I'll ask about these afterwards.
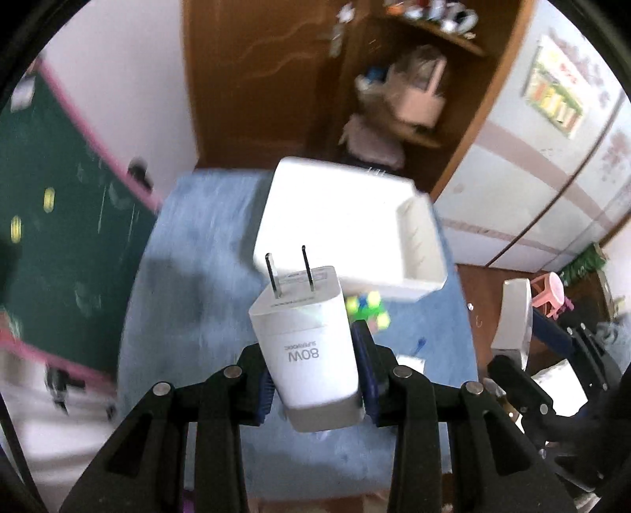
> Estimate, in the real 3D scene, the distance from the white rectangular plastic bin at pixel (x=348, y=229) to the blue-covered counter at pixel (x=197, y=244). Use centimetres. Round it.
It's about 30 centimeters.
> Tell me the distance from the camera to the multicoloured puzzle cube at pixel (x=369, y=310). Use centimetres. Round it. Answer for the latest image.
Roughly 35 centimeters.
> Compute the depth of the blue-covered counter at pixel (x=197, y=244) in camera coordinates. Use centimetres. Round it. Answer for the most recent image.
The depth is 42 centimeters.
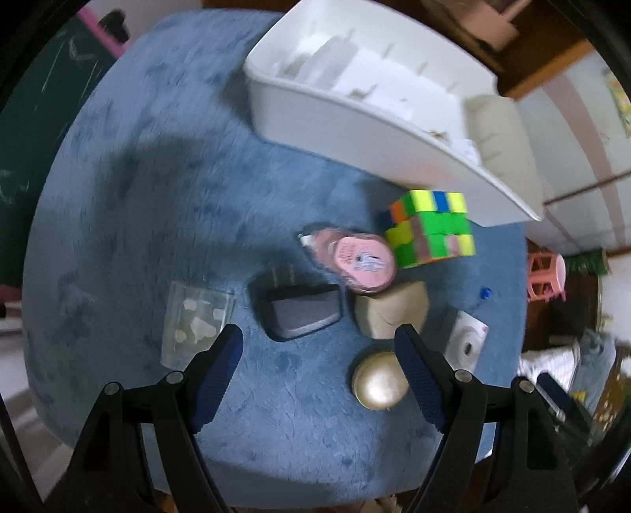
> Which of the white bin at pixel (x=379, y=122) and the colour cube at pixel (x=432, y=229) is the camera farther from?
The colour cube is deeper.
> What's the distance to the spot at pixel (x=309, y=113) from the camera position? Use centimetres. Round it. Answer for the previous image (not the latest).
116 centimeters.
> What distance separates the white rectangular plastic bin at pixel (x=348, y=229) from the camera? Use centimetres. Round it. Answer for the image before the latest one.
49 centimeters.
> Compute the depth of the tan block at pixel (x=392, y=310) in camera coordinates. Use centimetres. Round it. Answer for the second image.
I'd say 18 centimeters.
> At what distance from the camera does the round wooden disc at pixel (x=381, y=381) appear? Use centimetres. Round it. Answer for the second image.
Depth: 17 centimeters.
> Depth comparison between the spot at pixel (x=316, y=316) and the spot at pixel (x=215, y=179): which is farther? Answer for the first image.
I'd go with the spot at pixel (x=215, y=179).
